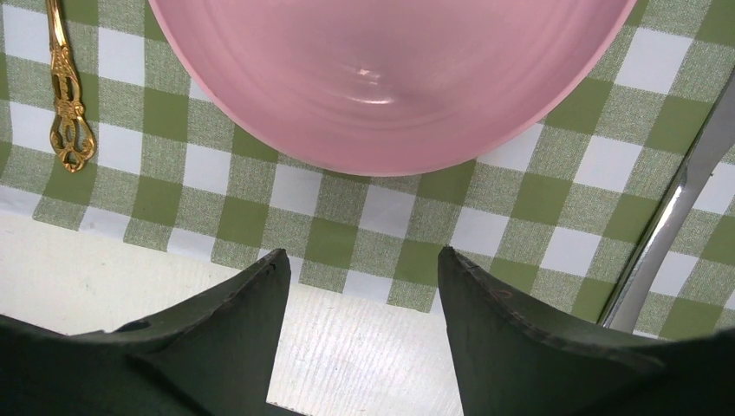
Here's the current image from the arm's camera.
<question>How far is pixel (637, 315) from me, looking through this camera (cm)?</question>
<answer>Relative to the camera, pixel (637, 315) sits at a depth of 19.8 cm.</answer>
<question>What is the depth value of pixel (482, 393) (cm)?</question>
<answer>The camera sees pixel (482, 393) at a depth of 9.4 cm.</answer>
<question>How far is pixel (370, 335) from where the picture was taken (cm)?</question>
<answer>In this image, the depth of pixel (370, 335) is roughly 21.9 cm.</answer>
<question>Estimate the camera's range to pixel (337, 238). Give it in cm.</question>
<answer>The distance between the lens and pixel (337, 238) is 20.0 cm.</answer>
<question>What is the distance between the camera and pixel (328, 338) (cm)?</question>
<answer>From the lens, pixel (328, 338) is about 22.2 cm away.</answer>
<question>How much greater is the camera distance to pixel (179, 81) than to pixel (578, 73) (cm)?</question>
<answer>Taking pixel (578, 73) as the reference, pixel (179, 81) is farther away by 4.0 cm.</answer>
